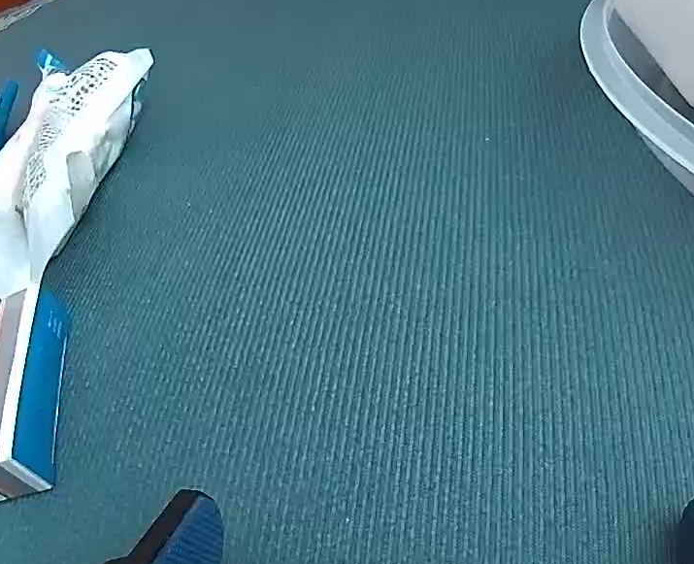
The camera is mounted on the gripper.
Prompt: Looking at this photo, what's the depth of point 492,184? Give it in centimeters.
Response: Looking through the camera, point 492,184 is about 18.3 cm away.

Prompt: How far away from the viewer does point 463,433 sit? Give it in centimeters.
Response: From the lens, point 463,433 is about 12.9 cm away.

Prompt: need distance point 381,307 to point 502,239
Give it in centimeters.
Response: The actual distance between point 381,307 and point 502,239 is close to 4.0 cm.

Prompt: How far away from the viewer does point 633,205 sit? Give it in centimeters.
Response: Seen from the camera, point 633,205 lies at a depth of 16.5 cm.

Prompt: i need the depth for point 117,396
Give it in centimeters.
Response: Point 117,396 lies at roughly 16.0 cm from the camera.

Prompt: Work out how far point 492,184 is from point 690,167. Give it in centimeters.
Response: The 3D distance between point 492,184 and point 690,167 comes to 6.8 cm.

Prompt: Work out which of point 690,167 and point 381,307 is closer to the camera.
Response: Between point 690,167 and point 381,307, the one that comes first in depth is point 690,167.

